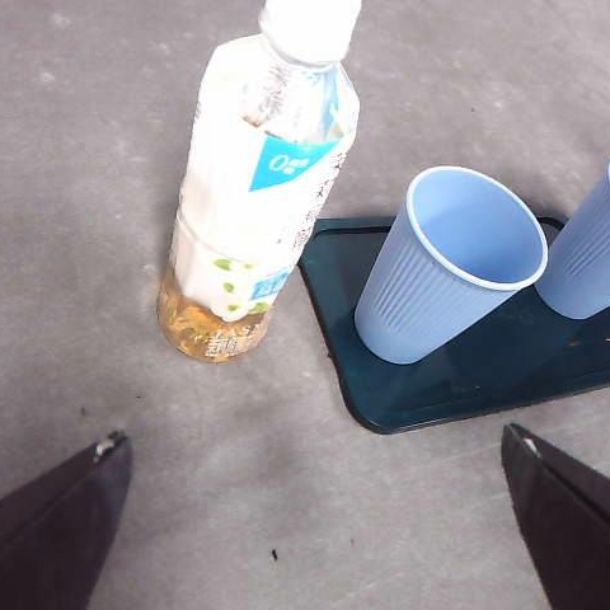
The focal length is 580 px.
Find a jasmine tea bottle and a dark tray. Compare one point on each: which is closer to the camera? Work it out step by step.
Jasmine tea bottle: pixel (259, 191), depth ≈ 22.2 cm
Dark tray: pixel (474, 383), depth ≈ 38.1 cm
Depths: 22.2 < 38.1
Closer: jasmine tea bottle
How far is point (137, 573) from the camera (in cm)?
26.9
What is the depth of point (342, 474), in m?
0.33
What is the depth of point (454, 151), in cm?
51.8
